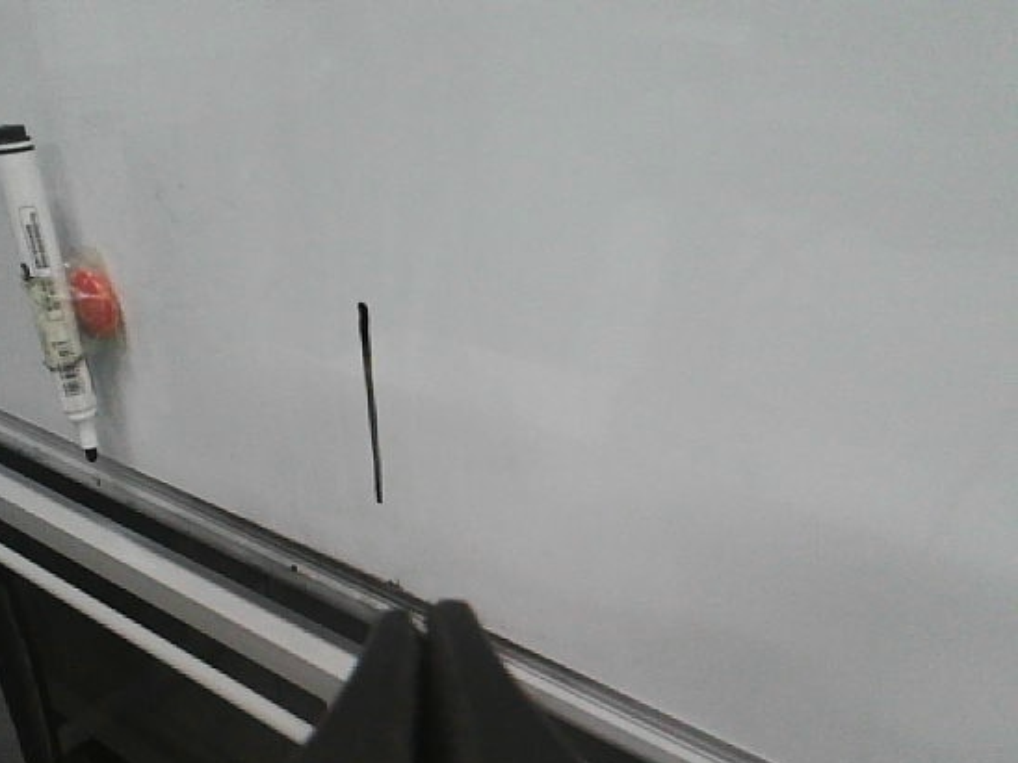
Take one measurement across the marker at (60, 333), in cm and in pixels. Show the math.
Real span ≈ 13.6 cm
Edges: (5, 124), (94, 460)
Apparent span = sqrt((94 - 5)^2 + (460 - 124)^2) = 348 px
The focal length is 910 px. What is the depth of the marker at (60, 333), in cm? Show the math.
Depth = focal length * real span / apparent span = 910 * 13.6 / 348 = 35.6 cm
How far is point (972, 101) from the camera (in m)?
0.17
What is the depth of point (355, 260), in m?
0.28
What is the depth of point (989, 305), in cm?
18.4
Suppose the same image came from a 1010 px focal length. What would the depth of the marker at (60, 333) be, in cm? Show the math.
Depth = focal length * real span / apparent span = 1010 * 13.6 / 348 = 39.5 cm
